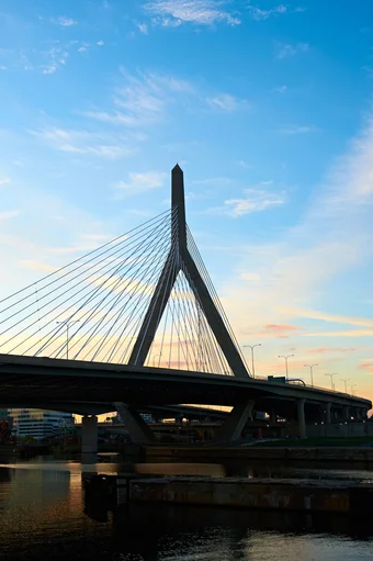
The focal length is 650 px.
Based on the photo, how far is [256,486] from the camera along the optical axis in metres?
34.6

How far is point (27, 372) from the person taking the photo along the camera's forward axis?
61201mm

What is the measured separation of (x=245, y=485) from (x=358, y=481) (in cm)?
1039

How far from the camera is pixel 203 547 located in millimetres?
23047

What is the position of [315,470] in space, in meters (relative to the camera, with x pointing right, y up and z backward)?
(12.29, -18.13, -61.44)

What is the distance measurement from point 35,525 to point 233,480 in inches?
467

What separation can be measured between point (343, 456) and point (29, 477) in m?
36.6

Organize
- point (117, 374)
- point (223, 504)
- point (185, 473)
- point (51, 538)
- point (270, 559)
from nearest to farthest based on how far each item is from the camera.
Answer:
point (270, 559) < point (51, 538) < point (223, 504) < point (185, 473) < point (117, 374)

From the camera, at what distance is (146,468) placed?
237ft

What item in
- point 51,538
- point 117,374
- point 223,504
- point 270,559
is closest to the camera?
point 270,559

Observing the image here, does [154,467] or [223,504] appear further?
[154,467]

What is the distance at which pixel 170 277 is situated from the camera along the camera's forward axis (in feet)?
254

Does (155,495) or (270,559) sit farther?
(155,495)

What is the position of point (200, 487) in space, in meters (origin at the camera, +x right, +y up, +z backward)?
(0.78, -11.75, -36.45)

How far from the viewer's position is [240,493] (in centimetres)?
3498

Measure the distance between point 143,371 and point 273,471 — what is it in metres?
19.8

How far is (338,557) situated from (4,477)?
54665mm

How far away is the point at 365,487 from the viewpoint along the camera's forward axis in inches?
1204

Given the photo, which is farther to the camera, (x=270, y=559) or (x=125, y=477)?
(x=125, y=477)

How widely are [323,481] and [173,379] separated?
43.5 m

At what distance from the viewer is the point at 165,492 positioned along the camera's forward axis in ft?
123

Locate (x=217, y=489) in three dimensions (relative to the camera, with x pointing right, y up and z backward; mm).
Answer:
(1748, -11675, -36016)

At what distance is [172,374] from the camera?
78.5m
